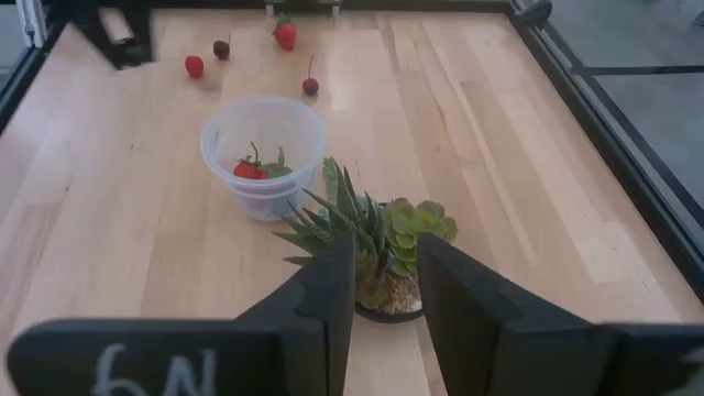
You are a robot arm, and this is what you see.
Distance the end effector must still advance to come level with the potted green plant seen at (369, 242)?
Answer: roughly 11.9 centimeters
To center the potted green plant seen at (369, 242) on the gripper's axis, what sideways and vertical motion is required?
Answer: 0.1 centimeters right / 5.7 centimeters down
